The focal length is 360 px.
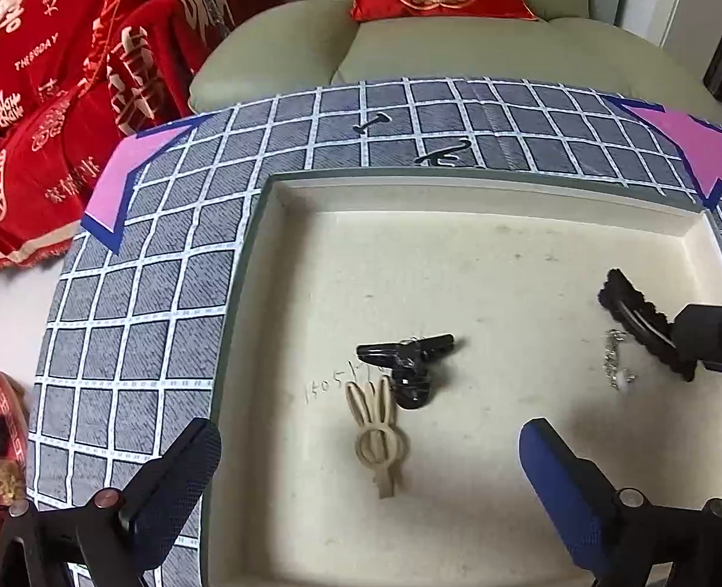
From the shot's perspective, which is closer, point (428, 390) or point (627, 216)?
point (428, 390)

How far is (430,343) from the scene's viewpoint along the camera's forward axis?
6.12 inches

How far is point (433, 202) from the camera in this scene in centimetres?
20.0

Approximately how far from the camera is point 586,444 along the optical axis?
13.7cm

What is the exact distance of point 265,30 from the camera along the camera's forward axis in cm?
50.6

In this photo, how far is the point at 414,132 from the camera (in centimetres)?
24.7

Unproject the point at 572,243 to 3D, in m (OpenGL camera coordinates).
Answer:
(0.126, 0.032, -0.188)

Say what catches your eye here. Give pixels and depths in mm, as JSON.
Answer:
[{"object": "silver pearl earring", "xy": [612, 359], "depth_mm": 153}, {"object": "pale green sofa", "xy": [459, 45], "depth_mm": 511}, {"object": "long black scalloped hair clip", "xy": [642, 320], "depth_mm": 153}, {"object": "cream tray", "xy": [483, 197], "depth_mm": 193}, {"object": "beige rabbit-ear hair clip", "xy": [378, 444], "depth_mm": 148}]

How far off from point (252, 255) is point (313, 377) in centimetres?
6.7

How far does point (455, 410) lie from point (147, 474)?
0.419ft

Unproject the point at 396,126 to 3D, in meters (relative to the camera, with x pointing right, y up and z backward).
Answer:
(0.026, 0.127, -0.252)

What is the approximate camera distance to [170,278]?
21.0 centimetres

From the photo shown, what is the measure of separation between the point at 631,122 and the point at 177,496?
1.358 feet

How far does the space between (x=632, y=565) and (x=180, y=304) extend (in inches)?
9.16

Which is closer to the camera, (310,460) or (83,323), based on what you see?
(310,460)

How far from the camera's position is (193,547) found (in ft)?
0.442

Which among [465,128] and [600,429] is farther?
[465,128]

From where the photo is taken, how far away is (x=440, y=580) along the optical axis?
0.119 meters
